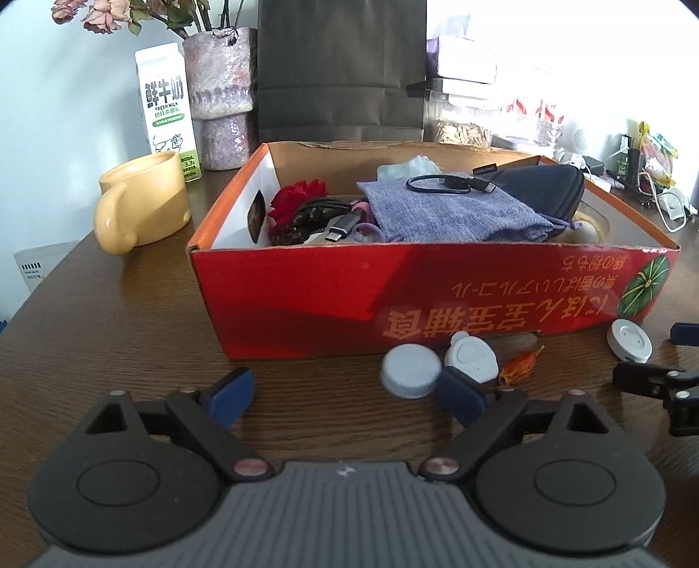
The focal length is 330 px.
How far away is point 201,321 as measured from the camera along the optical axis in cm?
20.0

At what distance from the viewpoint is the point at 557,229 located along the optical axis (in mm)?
158

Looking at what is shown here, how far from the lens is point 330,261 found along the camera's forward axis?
0.133 metres

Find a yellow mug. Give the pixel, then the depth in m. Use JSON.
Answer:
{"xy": [142, 199], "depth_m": 0.261}

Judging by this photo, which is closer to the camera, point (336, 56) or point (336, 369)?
point (336, 369)

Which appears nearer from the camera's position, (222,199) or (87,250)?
(222,199)

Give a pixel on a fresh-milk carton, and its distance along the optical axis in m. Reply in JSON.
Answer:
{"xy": [168, 111], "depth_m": 0.374}

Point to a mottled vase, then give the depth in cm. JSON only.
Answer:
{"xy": [220, 91], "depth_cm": 40.0}

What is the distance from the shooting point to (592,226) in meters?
0.205

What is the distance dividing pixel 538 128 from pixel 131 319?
70.1cm

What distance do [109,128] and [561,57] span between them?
0.983 meters

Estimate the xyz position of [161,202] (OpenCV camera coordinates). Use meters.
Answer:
(-0.184, -0.088, 0.278)

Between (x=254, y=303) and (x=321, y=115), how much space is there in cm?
40.9

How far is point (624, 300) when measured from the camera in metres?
0.171

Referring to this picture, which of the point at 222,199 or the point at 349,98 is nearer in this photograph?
the point at 222,199

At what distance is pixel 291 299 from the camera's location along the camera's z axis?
0.479 feet

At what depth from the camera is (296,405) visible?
0.500 feet

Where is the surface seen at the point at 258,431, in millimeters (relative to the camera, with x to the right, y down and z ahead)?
(-42, 66, 140)

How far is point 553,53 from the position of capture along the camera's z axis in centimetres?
43.7

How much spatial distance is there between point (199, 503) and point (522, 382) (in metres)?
0.168
